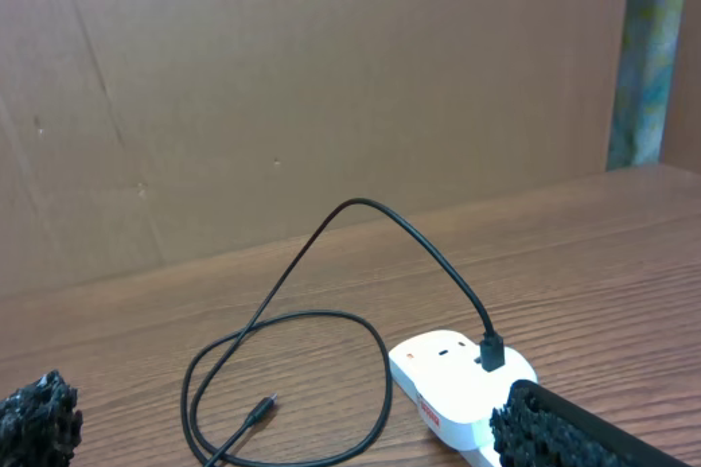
1. What is the distance that the fingertips are from the black plug at column 491, row 345? Report lengths in m. Reply in plain English.
The gap between the jaw tips and the black plug at column 491, row 345 is about 0.198 m.
